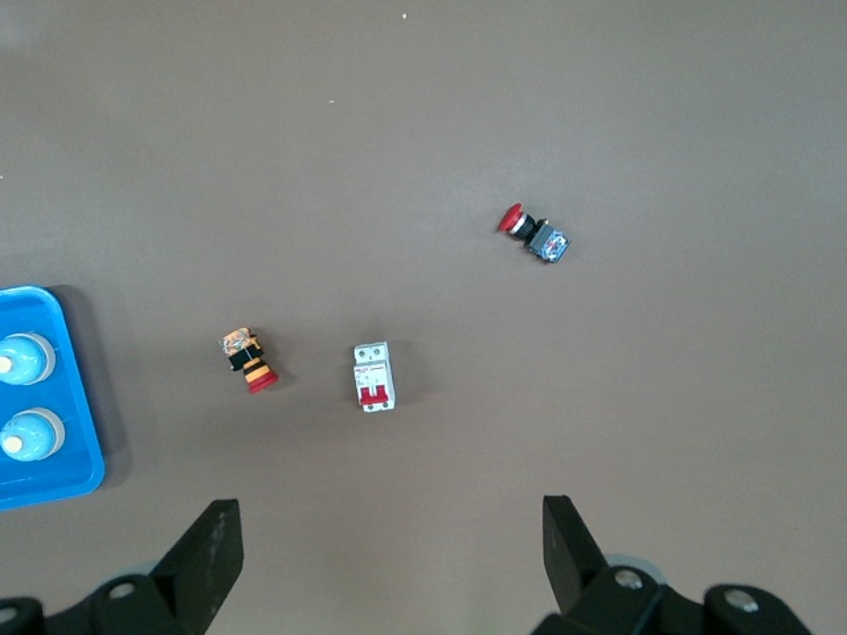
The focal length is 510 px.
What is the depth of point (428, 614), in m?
0.679
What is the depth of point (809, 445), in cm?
64.7
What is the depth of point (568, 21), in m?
0.584
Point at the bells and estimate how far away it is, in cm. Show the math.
Position in the image: (25, 356)
Opposite edges: (27, 334), (27, 384)
Size in pixels = 384 - 334 = 50 px
Real size ≈ 6.0 cm
Distance from the camera = focal length * real size / size in pixels = 510 * 6.0 / 50 = 61.2 cm
